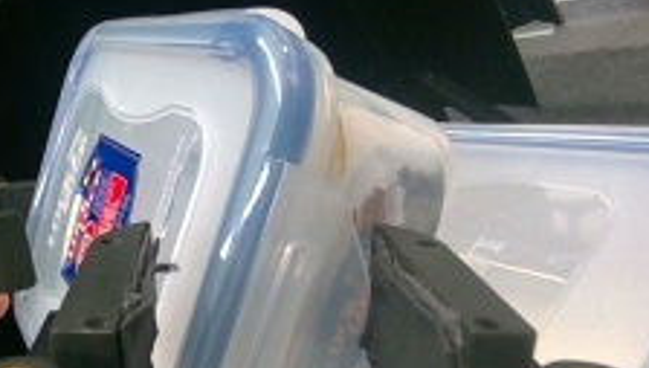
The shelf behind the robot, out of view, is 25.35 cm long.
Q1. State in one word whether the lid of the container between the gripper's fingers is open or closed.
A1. Closed

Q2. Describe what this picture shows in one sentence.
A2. A clear plastic food container with a blue-edged lid and a red and blue label sits between dark gripper fingers, with another clear plastic container behind it on the right.

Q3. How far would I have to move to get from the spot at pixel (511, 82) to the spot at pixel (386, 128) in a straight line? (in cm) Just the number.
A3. 128.6

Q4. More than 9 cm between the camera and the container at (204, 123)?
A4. Yes.

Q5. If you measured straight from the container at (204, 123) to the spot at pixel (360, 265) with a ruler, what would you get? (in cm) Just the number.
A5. 3.7

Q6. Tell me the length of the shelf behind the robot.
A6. 25.35 cm

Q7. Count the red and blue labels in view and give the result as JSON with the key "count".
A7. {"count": 1}

